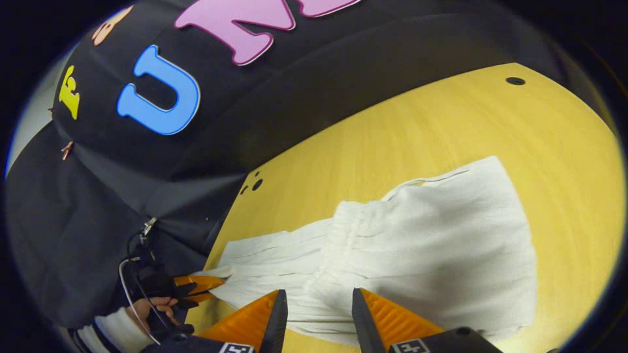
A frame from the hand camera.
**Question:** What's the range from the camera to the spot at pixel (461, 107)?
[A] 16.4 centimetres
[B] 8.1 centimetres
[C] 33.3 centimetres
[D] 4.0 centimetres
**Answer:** [C] 33.3 centimetres

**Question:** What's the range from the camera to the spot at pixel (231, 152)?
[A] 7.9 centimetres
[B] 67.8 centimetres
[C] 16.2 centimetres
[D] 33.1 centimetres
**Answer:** [B] 67.8 centimetres

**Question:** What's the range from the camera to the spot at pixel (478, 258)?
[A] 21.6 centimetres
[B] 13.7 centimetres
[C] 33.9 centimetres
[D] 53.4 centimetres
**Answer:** [B] 13.7 centimetres

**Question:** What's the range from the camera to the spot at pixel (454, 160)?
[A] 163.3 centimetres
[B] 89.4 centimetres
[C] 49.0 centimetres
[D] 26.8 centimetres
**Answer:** [D] 26.8 centimetres

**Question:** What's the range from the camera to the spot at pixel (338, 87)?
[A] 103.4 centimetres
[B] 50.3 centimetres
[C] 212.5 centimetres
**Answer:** [B] 50.3 centimetres

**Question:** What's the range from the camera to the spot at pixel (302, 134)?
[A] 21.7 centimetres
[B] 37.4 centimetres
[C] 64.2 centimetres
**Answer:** [C] 64.2 centimetres

